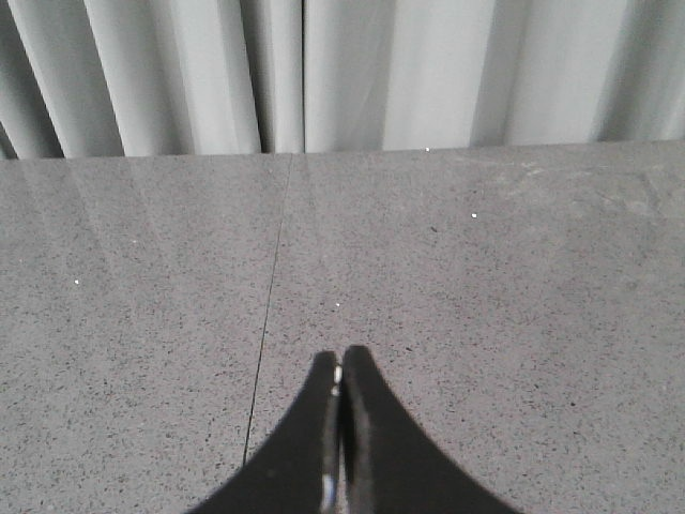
**what's the real distance point x=338, y=107 to point x=290, y=124
Tell me briefly.**
I'd say 6.8 centimetres.

**Is it more than 4 centimetres from the camera to point x=364, y=488?**
yes

**I wonder if point x=455, y=299 is further away from the camera than point x=290, y=124.**
no

**How far off is point x=455, y=299 from point x=364, y=488? Tell me briefly.**
I'd say 42.6 centimetres.

